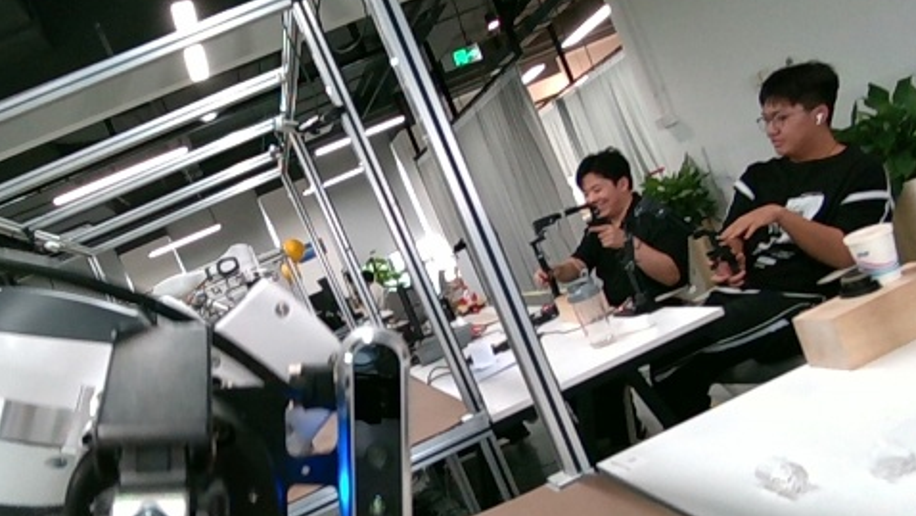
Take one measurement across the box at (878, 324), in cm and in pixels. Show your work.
Physical size ≈ 9.7 cm
Edge pixels: (865, 296), (890, 350)
Size in the image = √((890 - 865)² + (350 - 296)²) = 60 px
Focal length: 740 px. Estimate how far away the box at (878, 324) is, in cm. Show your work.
Depth = focal length · physical size / size in the image = 740 · 9.7 / 60 = 119.6 cm
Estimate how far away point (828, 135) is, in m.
2.289
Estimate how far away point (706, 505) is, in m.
0.971
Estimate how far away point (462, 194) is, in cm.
120.5
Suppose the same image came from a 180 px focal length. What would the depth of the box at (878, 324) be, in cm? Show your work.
Depth = focal length · physical size / size in the image = 180 · 9.7 / 60 = 29.1 cm
